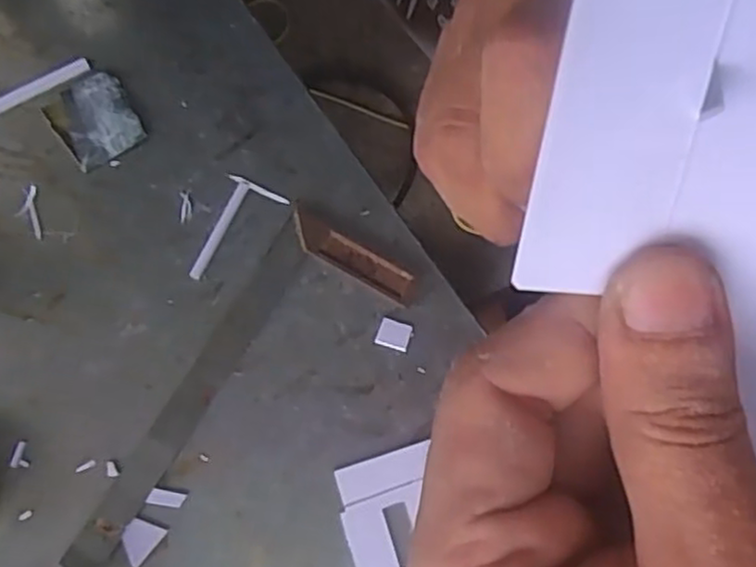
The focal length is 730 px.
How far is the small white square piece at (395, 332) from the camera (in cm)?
54.0
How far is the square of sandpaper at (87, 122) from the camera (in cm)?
58.6
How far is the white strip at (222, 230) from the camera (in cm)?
56.3
